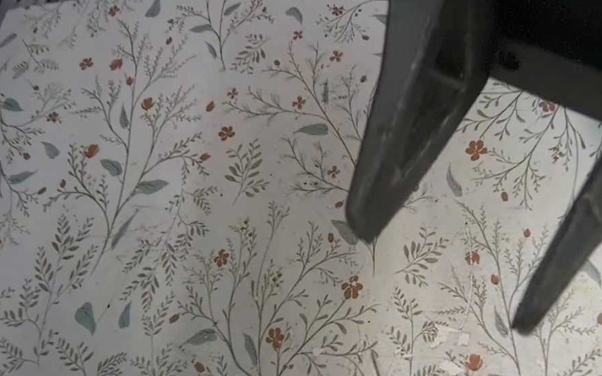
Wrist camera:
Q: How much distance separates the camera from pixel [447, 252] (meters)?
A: I'd say 0.370 m.
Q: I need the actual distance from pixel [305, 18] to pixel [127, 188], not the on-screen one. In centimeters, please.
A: Straight line: 25.2 cm.
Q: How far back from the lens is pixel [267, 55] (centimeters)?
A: The depth is 53.0 cm.
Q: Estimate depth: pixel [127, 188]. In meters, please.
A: Looks like 0.502 m.
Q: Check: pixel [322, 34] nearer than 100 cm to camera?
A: yep
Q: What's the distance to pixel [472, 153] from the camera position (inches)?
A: I'd estimate 15.9 in.
